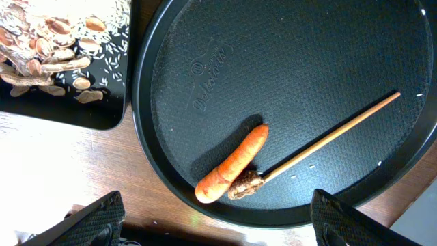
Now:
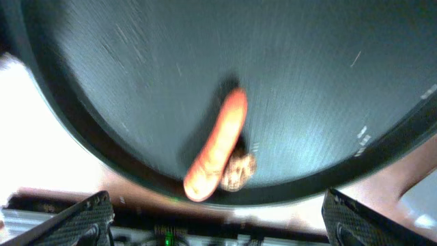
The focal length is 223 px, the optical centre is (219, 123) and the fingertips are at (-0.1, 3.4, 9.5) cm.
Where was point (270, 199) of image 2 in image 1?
[269, 223]
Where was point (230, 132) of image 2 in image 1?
[251, 154]
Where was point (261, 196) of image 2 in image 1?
[262, 219]
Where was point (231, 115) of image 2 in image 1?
[254, 140]
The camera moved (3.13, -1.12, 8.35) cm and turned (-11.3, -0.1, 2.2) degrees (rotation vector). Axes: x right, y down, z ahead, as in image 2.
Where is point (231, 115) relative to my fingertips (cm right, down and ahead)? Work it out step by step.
In image 1: (254, 140)
Lens distortion: small
With the camera's turn undone = (254, 140) rotated by (11.3, 0.1, -2.2) degrees = (254, 94)
Disparity in x = 254 - 231 = 23 px
Pixels from centre = 254 - 219 = 35 px
Depth = (focal length * move right - pixels from centre * move ahead) / disparity = (223 * 3.13 - 35 * 8.35) / 23 = (697.99 - 292.25) / 23 = 405.74 / 23 = 17.6 cm
Right of the camera = (x - centre x) * depth / focal length = (231 - 219) * 17.6 / 223 = 0.9 cm
Down from the camera = (y - centre y) * depth / focal length = (115 - 123) * 17.6 / 223 = -0.6 cm
Offset = (right, down, depth) - fingertips = (0.9, -0.6, 17.6) - (-0.1, 3.4, 9.5) = (1.0, -4.0, 8.1) cm
Would the fingertips close on that exact spot? no
